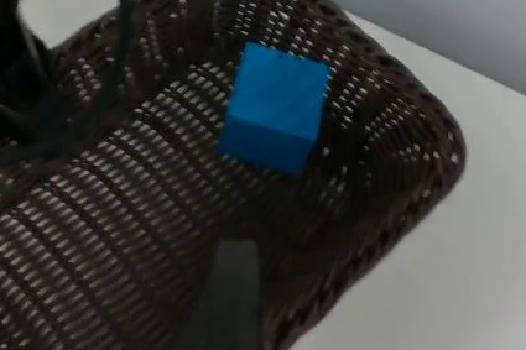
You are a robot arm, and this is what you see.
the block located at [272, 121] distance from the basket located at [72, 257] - 162 millimeters
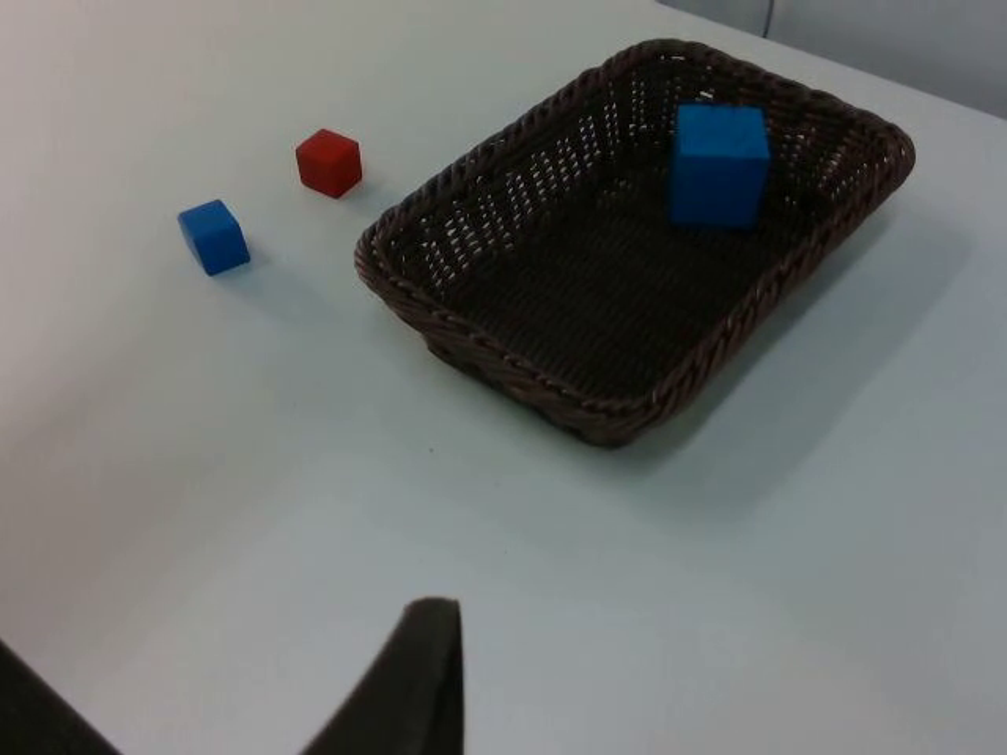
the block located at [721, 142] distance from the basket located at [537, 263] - 124 millimeters
